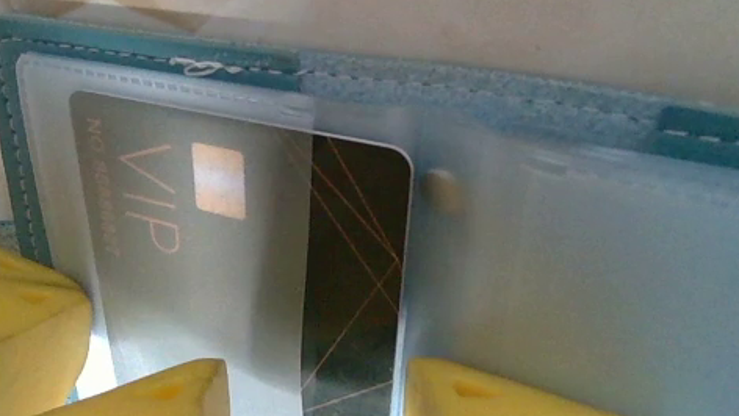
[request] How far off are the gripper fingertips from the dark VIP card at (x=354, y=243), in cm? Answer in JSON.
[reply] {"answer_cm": 2.6}
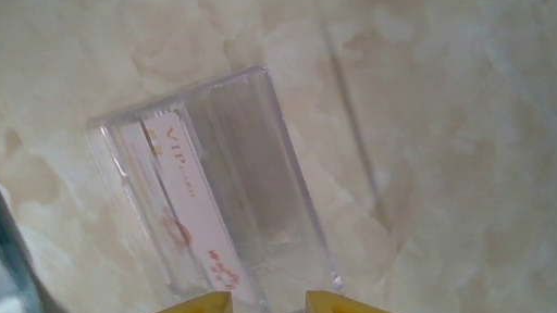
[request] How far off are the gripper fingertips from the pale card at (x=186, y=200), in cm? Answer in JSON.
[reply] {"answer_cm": 10.0}
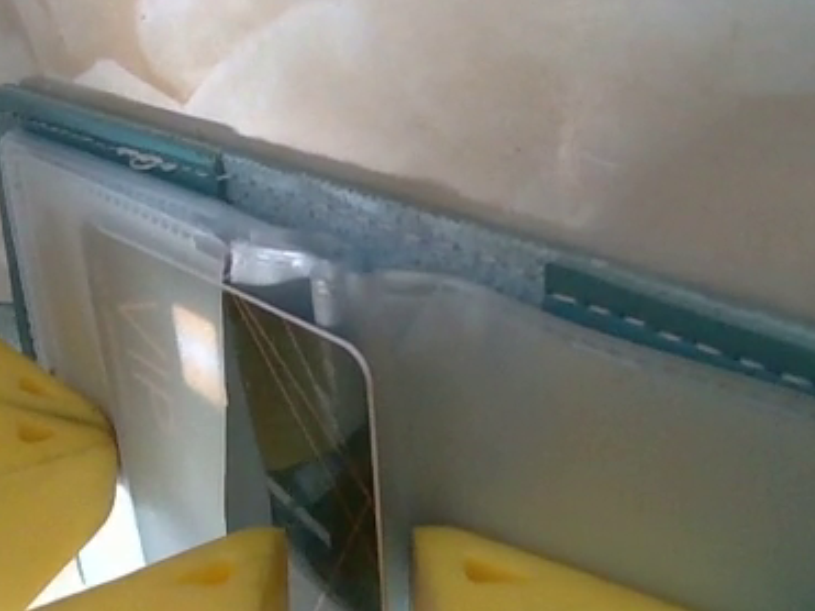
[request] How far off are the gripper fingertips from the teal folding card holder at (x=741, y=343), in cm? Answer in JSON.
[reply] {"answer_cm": 5.0}
